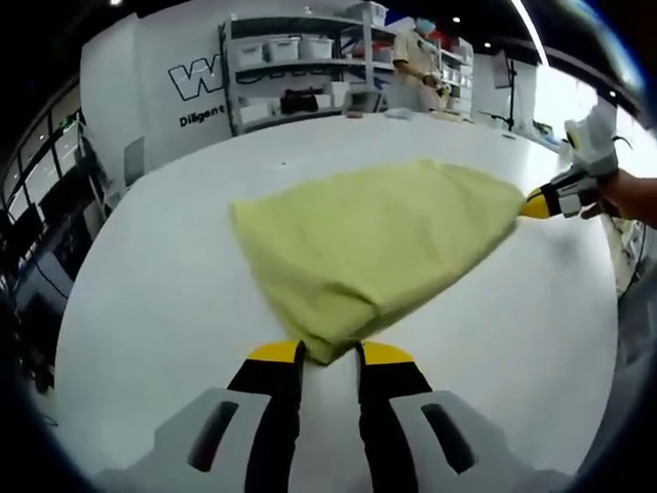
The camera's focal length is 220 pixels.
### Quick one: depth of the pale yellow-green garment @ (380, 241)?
Approximately 18.4 centimetres.

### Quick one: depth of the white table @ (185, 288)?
Approximately 16.7 centimetres.

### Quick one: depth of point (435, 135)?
Approximately 59.5 centimetres.

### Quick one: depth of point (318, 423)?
Approximately 8.8 centimetres.

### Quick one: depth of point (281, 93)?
Approximately 209.4 centimetres.

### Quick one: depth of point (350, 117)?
Approximately 87.8 centimetres.

